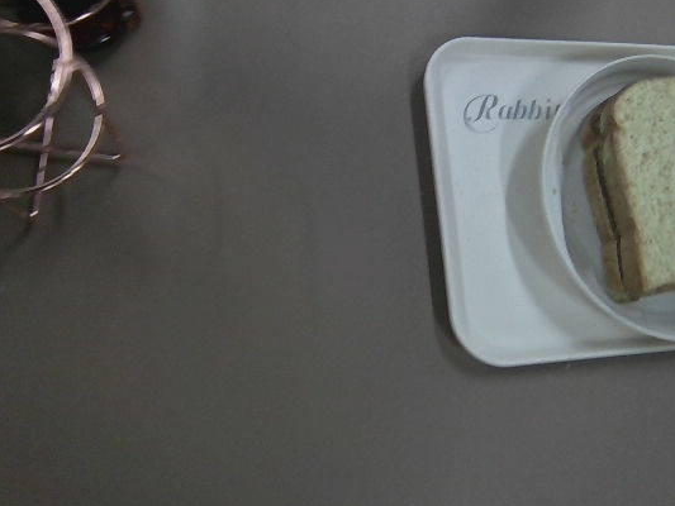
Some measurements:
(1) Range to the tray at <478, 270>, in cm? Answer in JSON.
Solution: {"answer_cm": 38.0}
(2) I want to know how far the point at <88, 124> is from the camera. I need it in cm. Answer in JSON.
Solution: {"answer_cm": 34.8}
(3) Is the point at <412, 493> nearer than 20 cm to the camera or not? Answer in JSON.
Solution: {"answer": false}
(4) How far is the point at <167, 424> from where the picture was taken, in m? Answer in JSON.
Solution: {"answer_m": 0.334}
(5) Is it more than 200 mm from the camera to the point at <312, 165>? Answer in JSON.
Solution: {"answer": true}
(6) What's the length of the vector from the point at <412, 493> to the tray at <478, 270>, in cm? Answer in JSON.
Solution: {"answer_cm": 14.5}
